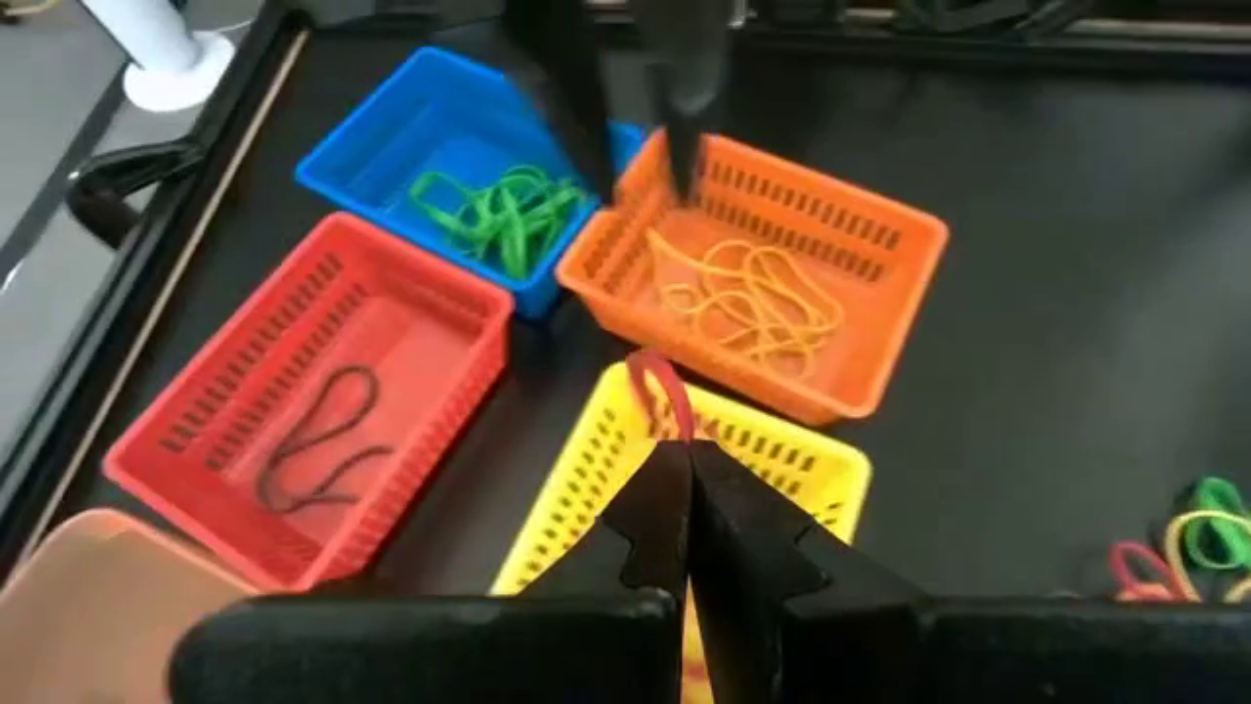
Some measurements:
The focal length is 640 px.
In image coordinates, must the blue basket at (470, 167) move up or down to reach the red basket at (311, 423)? Down
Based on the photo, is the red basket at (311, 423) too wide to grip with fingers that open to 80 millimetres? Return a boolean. True
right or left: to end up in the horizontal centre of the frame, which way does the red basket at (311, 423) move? Right
